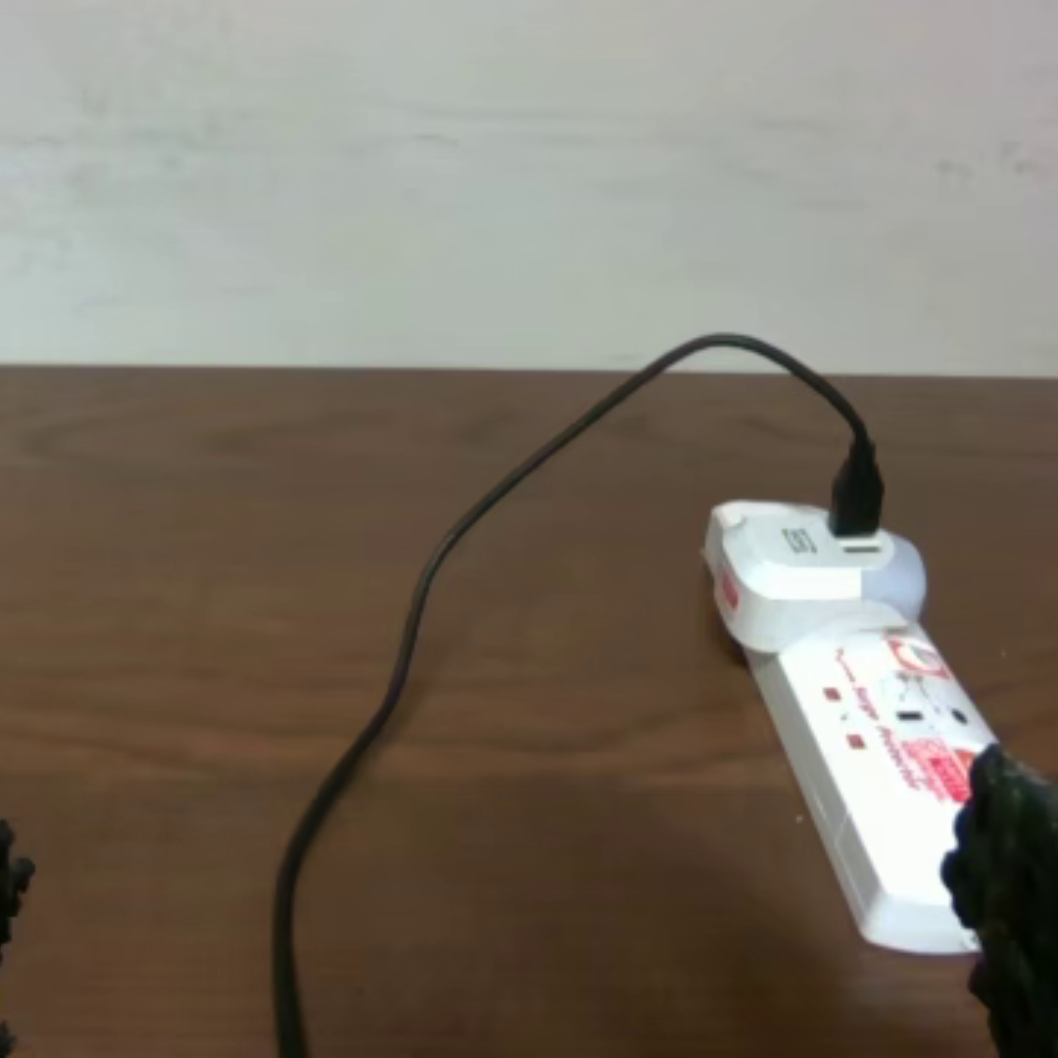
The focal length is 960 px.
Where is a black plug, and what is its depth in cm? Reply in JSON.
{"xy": [859, 480], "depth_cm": 34.0}
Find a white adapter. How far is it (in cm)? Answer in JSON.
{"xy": [886, 736], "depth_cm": 30.7}
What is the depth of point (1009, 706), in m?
0.357
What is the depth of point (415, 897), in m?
0.285
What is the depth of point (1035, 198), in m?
0.564
